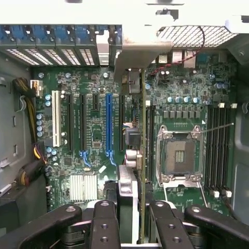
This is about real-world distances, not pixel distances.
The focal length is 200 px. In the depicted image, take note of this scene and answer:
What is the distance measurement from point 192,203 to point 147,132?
14.4 cm

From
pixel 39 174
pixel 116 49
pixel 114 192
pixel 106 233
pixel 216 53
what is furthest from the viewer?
pixel 216 53

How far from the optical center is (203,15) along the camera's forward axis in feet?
0.58

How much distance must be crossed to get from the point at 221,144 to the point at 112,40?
24.6 cm

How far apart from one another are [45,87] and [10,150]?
0.372 ft

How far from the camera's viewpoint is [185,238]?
0.08 meters

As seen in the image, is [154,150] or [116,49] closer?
[116,49]

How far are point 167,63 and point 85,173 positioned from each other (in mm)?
216

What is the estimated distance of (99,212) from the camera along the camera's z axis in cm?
9.7

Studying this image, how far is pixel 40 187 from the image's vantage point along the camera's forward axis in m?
0.28

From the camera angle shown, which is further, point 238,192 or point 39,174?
point 238,192

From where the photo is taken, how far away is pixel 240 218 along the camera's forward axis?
1.079 ft

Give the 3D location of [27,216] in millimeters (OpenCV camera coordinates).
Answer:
(-118, 112, 241)

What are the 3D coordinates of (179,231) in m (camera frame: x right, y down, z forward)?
(0.022, 0.042, 0.081)

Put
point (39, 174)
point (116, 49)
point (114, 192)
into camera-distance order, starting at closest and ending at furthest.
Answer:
point (114, 192)
point (116, 49)
point (39, 174)

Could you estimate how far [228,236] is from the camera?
0.09m

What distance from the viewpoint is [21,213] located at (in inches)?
8.75

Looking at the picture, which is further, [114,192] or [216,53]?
[216,53]

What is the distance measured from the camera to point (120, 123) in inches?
12.75

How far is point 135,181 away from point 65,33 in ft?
0.52

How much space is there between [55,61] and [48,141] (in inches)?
4.86

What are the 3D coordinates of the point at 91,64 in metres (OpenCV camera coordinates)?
(-0.050, -0.089, 0.302)

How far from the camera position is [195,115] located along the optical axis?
13.07 inches
